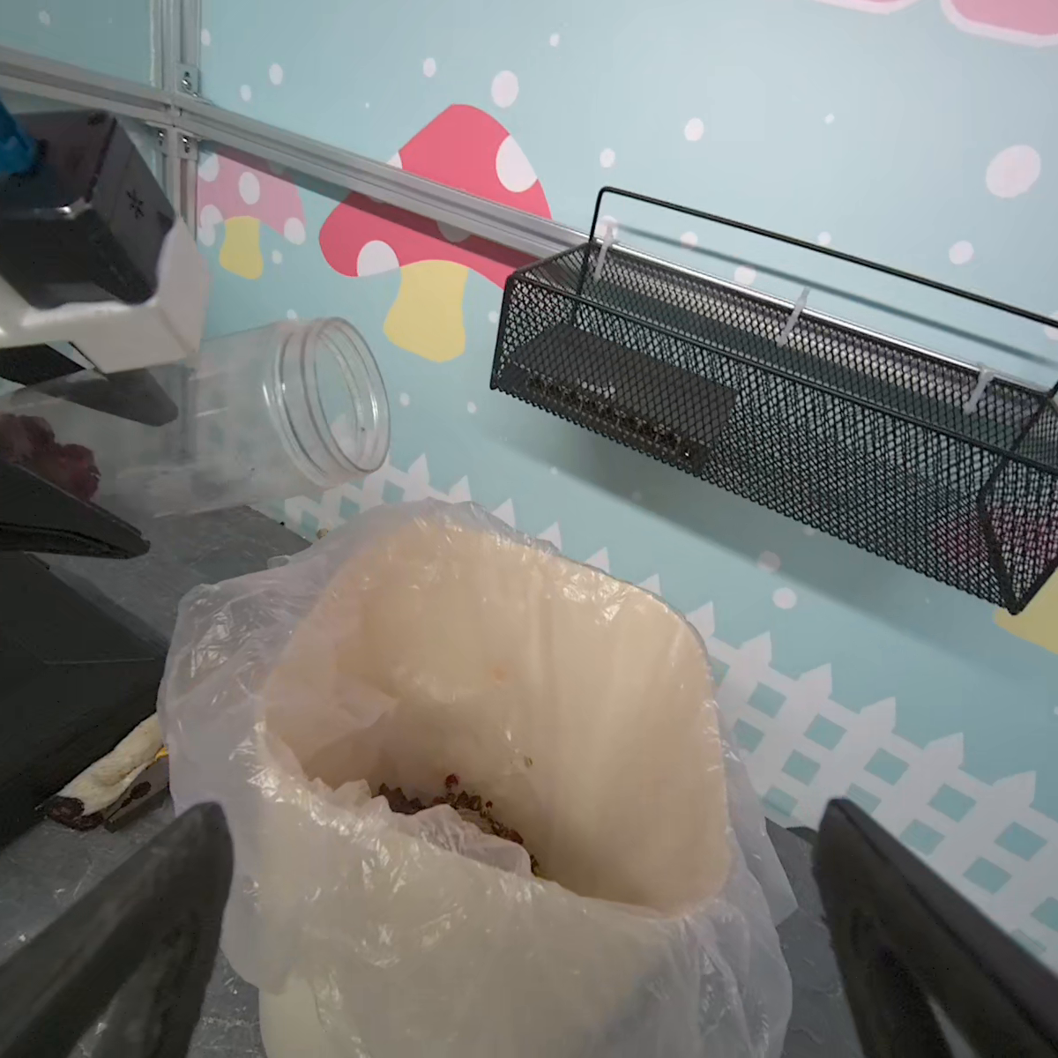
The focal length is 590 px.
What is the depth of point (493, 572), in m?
0.388
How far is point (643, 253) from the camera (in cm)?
52.3
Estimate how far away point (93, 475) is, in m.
0.206
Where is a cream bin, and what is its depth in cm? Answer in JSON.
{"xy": [689, 733], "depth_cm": 30.9}
